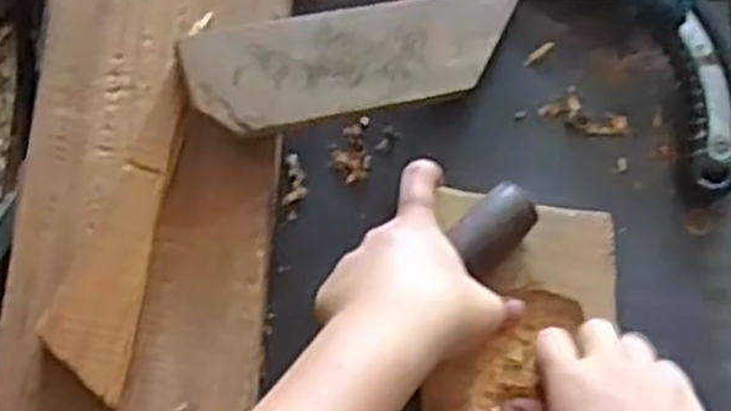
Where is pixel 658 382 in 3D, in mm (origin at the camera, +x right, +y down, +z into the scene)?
(153, 92, 462)

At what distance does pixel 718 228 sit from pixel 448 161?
173 mm

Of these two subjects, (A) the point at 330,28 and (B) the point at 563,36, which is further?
(B) the point at 563,36

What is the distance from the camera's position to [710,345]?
0.535 meters

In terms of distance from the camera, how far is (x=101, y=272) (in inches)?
19.25

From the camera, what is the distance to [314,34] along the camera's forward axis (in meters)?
0.525

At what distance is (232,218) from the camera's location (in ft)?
1.685

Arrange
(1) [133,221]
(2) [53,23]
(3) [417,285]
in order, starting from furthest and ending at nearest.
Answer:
(2) [53,23]
(1) [133,221]
(3) [417,285]

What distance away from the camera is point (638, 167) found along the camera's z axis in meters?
0.571

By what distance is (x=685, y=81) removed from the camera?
562 mm

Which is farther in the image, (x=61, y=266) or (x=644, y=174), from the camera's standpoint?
(x=644, y=174)

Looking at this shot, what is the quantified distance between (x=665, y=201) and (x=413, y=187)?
0.561 ft

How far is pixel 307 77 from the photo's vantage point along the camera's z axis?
0.519 metres

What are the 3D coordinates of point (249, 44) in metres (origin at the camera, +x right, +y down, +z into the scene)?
(-0.065, -0.090, 0.513)

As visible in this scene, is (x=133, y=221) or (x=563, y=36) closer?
(x=133, y=221)

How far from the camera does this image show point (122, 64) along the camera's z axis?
0.542 meters

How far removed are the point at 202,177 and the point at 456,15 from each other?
183mm

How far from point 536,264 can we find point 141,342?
0.231 metres

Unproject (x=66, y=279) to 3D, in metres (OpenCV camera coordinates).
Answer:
(-0.164, 0.041, 0.500)

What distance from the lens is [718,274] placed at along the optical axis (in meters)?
0.548

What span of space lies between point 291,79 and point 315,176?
7.3 cm

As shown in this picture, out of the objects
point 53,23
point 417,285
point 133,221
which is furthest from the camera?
point 53,23

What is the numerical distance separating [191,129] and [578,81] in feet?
0.806
